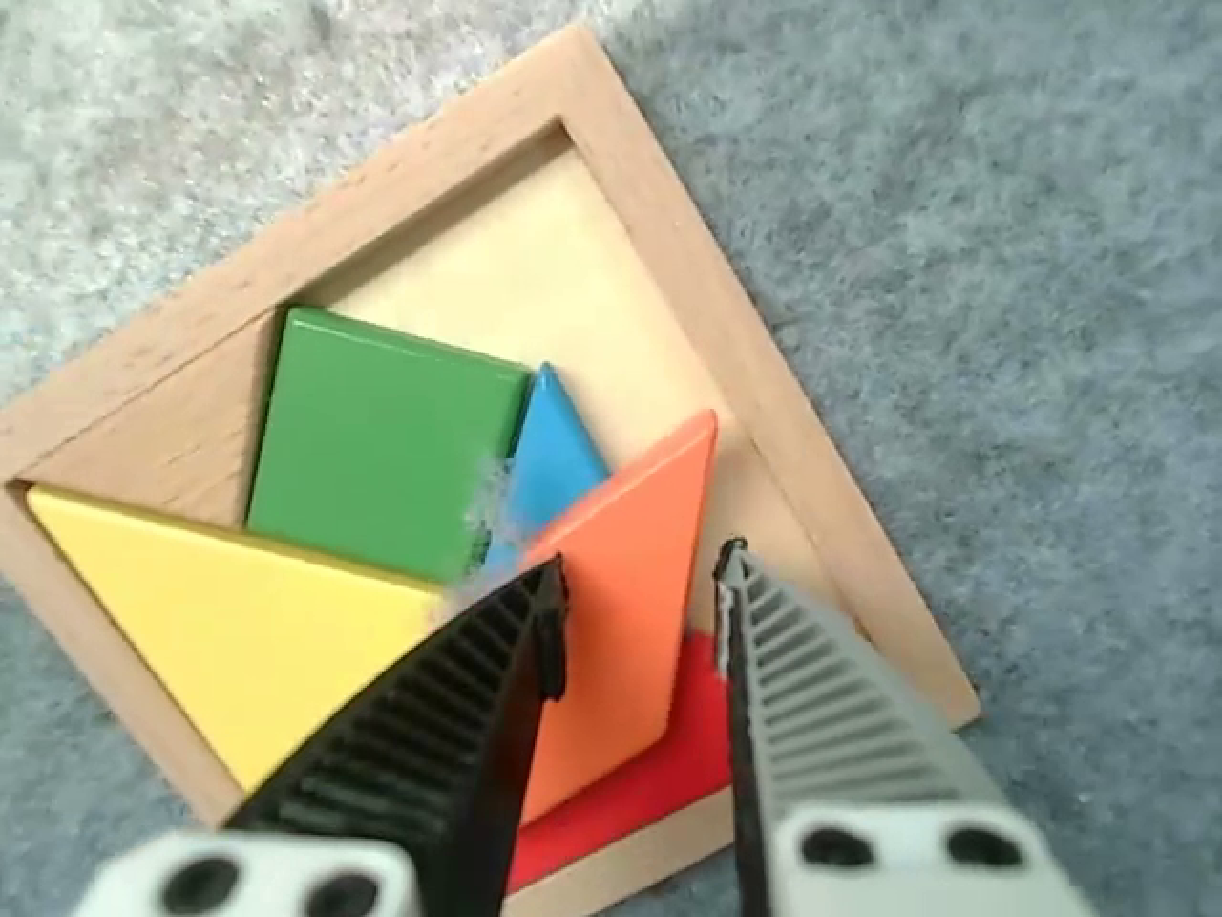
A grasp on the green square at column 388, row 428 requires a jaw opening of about 1.3 inches.
